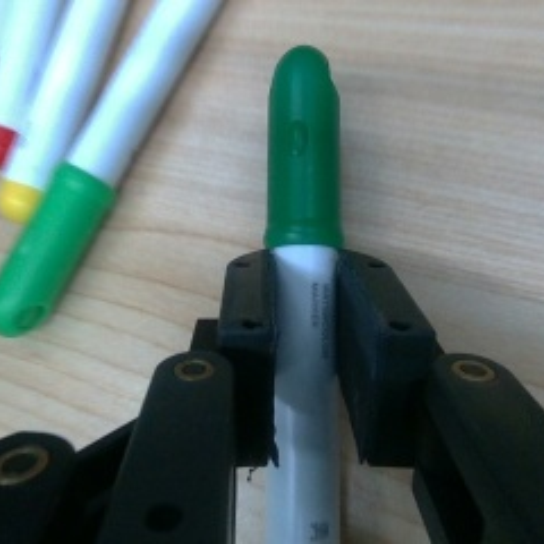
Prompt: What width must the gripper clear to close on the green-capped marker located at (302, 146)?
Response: 0.014 metres

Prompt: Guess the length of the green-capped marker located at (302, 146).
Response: 0.041 metres

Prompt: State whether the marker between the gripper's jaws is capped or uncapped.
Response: The marker is capped.

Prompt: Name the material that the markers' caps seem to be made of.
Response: Plastic

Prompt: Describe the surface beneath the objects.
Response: Light wood-grain surface

